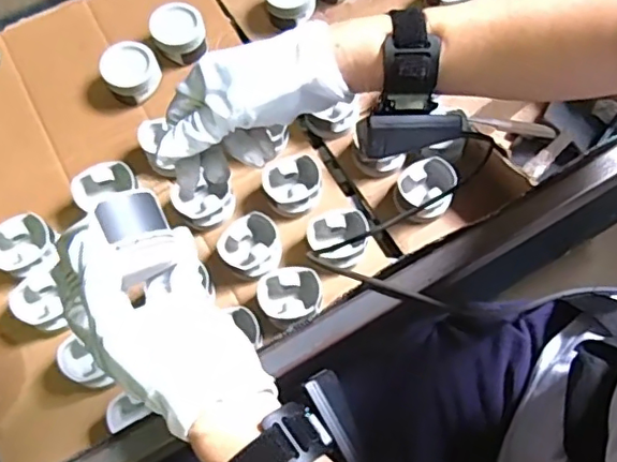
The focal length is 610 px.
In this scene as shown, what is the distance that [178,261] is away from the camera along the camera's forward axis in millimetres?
448

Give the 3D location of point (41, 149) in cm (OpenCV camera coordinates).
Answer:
(-36.9, -11.3, 86.8)

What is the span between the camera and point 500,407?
44.5cm

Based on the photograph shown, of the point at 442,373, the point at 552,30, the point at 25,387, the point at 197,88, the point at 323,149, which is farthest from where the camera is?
the point at 323,149

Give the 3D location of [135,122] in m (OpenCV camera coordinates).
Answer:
(-0.243, -0.153, 0.879)

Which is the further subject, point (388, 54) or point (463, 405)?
point (463, 405)

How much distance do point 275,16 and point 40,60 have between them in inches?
13.83

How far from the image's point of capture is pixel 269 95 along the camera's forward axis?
39.4 centimetres

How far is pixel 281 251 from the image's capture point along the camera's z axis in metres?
0.786

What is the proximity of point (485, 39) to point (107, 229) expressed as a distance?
268 millimetres

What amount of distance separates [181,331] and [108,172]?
461mm

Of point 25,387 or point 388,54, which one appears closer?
point 388,54

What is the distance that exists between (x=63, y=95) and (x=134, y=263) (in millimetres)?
597

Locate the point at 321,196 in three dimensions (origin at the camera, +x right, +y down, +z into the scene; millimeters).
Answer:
(18, -45, 808)

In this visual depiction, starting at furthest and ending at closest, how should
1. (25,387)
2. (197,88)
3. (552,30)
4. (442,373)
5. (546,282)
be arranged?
(546,282)
(25,387)
(442,373)
(197,88)
(552,30)

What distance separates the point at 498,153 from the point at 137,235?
0.495 m

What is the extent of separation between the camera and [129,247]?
0.397 m

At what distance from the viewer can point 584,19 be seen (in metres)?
0.368

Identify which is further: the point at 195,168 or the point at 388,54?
the point at 195,168

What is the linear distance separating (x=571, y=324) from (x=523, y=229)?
0.081 meters

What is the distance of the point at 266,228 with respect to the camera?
0.783 m

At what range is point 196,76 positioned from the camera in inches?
16.54

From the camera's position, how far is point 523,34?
377 mm
